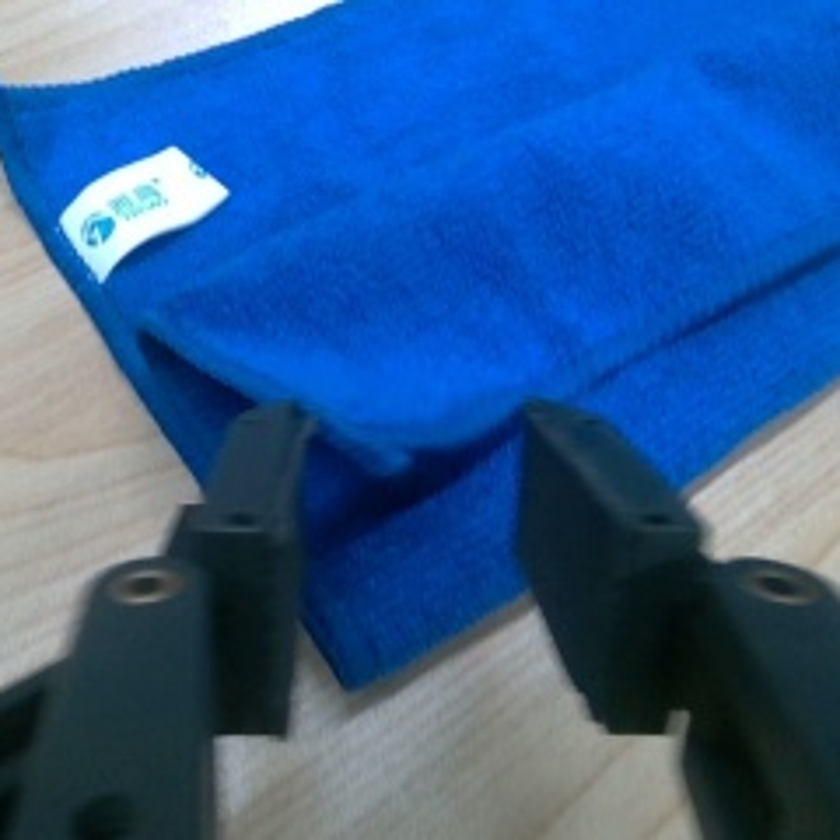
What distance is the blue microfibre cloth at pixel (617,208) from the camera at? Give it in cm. 16.3 centimetres
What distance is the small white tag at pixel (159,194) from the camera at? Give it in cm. 16.7 centimetres
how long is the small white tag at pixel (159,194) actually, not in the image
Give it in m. 0.033 metres
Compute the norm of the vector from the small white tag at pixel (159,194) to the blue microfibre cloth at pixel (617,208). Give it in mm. 100 millimetres
